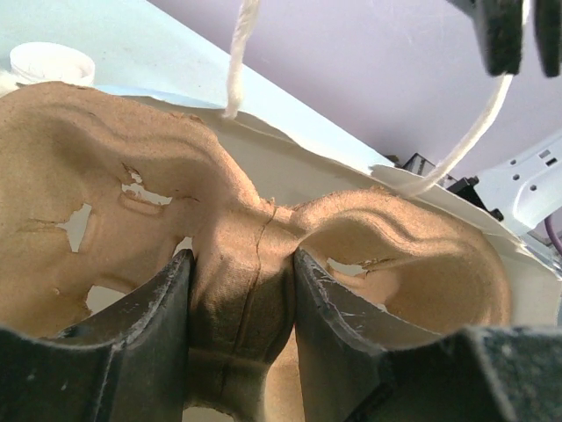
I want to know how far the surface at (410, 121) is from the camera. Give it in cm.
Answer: 71.8 centimetres
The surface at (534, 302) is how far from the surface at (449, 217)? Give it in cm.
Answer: 5.0 centimetres
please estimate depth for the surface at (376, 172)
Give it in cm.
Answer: 14.4 centimetres
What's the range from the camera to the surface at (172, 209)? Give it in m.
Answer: 0.143 metres
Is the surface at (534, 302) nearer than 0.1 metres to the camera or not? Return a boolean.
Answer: false
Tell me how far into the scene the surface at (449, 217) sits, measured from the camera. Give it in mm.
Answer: 146 millimetres
